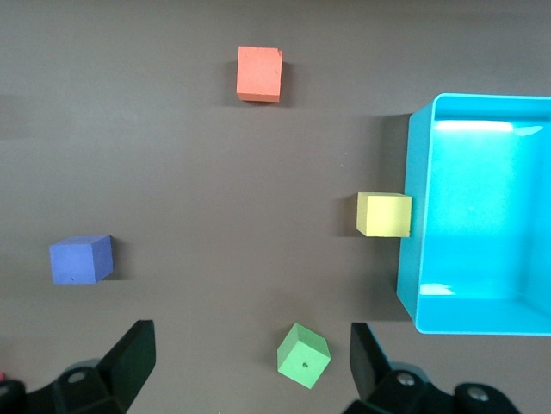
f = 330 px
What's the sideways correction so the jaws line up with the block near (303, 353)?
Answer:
Right by 0.053 meters
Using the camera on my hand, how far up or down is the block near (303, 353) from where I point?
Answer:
Down by 0.195 meters
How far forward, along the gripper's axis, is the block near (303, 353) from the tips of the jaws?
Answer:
Approx. 0.315 meters
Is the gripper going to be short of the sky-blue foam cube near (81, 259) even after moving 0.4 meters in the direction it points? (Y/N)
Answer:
N
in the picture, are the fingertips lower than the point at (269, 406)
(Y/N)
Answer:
N
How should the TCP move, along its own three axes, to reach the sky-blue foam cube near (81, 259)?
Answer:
Left by 0.271 meters, down by 0.050 meters and forward by 0.314 meters
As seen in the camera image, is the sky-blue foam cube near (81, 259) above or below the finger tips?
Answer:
Above
